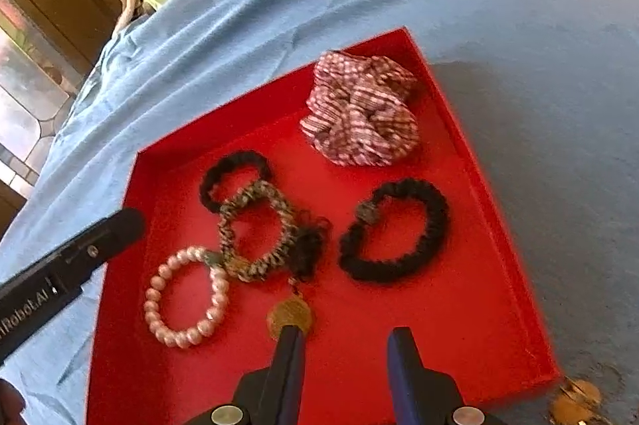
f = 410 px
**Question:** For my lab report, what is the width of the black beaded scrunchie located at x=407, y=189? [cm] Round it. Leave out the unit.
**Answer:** 6

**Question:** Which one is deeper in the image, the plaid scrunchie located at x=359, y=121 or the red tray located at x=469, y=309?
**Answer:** plaid scrunchie

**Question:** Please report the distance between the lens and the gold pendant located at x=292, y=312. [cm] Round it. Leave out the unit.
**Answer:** 20

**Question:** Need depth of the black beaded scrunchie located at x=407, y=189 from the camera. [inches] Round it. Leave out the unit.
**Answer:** 8

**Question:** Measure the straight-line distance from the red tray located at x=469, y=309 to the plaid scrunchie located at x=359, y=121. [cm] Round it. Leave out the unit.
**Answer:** 11

